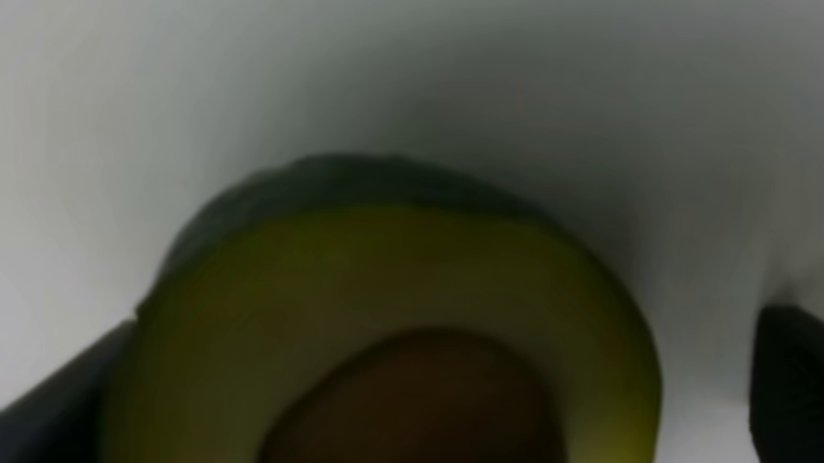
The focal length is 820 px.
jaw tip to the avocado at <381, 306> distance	1.3 inches
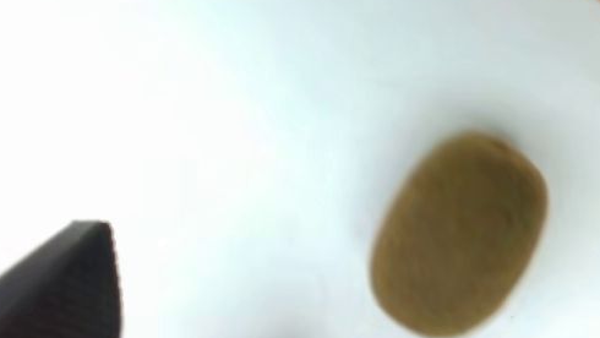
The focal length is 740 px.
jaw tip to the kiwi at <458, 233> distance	6.5 inches
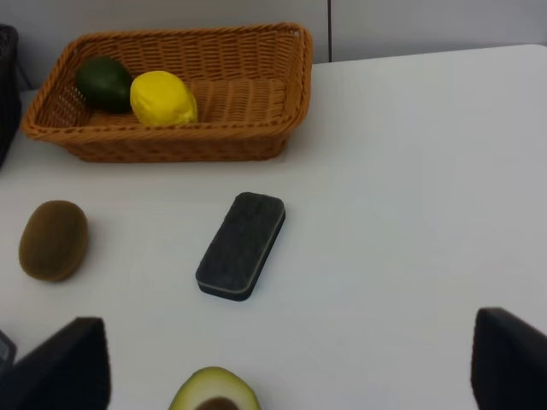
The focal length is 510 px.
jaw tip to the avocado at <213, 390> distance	10.3 inches
